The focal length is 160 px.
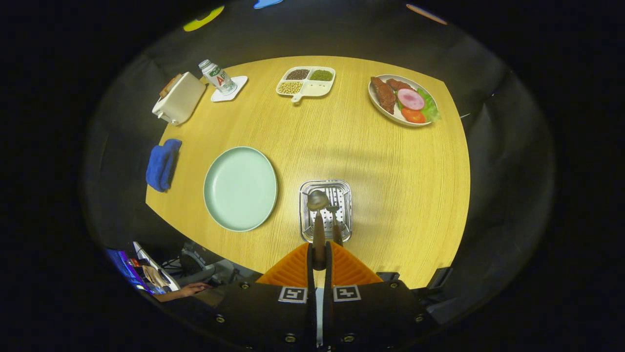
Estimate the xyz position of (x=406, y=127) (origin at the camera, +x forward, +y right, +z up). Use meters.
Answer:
(0.318, 0.213, 0.149)

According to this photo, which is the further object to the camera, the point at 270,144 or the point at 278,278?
the point at 270,144

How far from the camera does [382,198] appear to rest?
0.302 meters

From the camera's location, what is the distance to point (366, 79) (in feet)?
1.172

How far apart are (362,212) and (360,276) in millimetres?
232

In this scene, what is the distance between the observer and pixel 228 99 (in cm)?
40.2

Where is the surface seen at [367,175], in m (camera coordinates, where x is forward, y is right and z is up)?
(0.314, 0.103, 0.016)

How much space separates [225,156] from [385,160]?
14.66 inches

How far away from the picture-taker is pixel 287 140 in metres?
0.352

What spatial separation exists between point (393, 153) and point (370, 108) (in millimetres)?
144

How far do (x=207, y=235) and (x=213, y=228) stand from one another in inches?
1.52

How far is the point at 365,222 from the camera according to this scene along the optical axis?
299 millimetres

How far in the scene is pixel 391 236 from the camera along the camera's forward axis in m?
0.286

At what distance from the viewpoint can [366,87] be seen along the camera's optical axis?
0.352 m

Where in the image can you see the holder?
(326, 216)

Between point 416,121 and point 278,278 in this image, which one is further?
point 416,121

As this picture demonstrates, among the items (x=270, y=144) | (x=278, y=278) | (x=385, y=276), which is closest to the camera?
(x=278, y=278)

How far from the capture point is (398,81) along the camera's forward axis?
321mm
